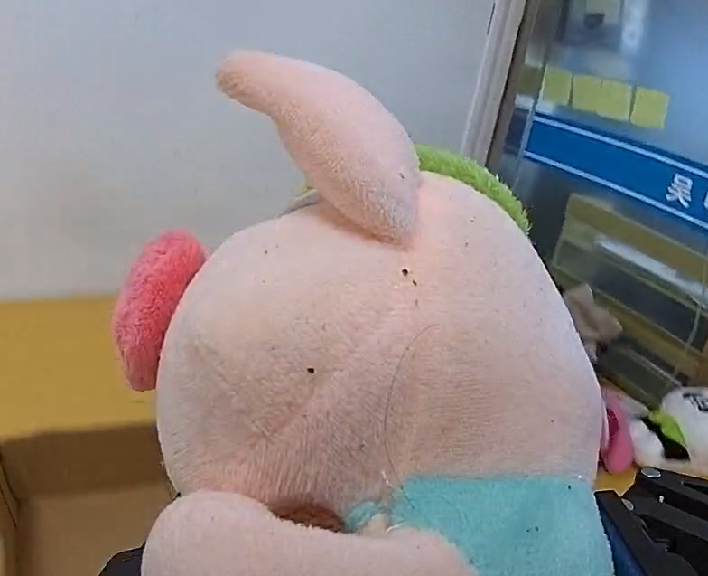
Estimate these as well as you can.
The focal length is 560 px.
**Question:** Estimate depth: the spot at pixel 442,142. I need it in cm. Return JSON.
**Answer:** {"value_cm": 112.6}

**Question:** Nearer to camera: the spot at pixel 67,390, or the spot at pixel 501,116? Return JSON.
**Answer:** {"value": "spot at pixel 67,390"}

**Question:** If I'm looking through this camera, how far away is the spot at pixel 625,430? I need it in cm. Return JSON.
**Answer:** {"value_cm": 70.0}

